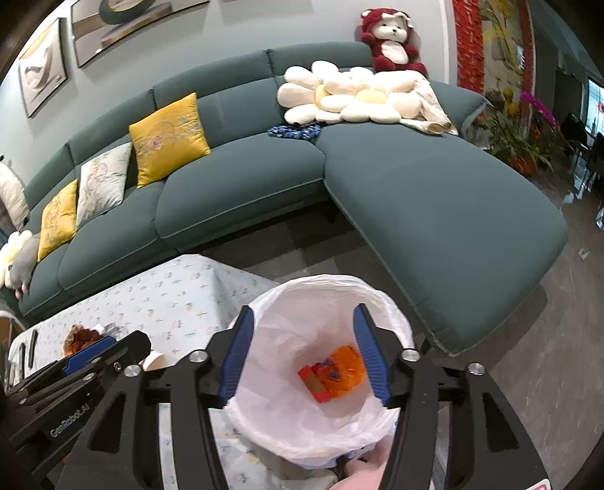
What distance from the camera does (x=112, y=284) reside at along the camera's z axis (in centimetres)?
80.8

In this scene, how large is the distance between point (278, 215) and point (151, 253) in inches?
21.85

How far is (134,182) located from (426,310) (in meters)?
1.430

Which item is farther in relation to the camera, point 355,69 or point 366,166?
point 355,69

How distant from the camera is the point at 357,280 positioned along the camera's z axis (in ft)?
1.110

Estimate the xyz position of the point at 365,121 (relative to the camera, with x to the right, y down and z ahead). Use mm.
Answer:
(304, -643, 983)

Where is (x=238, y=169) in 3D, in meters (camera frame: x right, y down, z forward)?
(-0.251, -0.323, 0.836)

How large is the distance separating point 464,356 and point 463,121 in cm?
110.3

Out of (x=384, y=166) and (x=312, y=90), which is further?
(x=312, y=90)

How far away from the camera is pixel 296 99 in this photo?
3.547 ft

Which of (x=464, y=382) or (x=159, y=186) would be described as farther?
(x=159, y=186)

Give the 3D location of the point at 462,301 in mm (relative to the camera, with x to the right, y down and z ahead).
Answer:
(322, 97, 388)

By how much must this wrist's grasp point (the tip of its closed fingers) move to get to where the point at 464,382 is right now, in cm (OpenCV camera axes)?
(5.8, 1.1, -6.8)

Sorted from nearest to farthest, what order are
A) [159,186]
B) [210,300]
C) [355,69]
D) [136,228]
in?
[210,300], [136,228], [159,186], [355,69]

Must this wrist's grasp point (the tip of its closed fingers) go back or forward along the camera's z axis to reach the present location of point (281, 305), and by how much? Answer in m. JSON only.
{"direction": "forward", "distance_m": 0.224}

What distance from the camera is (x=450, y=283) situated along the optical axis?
1.360ft

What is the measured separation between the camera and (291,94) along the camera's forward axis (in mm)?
1059

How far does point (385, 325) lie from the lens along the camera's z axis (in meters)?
0.305

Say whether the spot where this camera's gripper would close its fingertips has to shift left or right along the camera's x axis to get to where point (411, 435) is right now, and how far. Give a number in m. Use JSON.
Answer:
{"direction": "right", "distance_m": 0.029}

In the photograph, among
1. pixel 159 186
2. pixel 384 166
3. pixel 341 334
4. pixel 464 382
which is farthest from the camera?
pixel 159 186

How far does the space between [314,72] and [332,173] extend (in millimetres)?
810

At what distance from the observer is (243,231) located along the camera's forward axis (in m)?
1.192

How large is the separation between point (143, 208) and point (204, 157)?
0.374 m

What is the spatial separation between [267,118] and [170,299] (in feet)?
3.623

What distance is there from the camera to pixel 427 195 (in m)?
0.562

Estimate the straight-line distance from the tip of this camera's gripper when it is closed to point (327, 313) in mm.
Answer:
283

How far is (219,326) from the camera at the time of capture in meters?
0.355
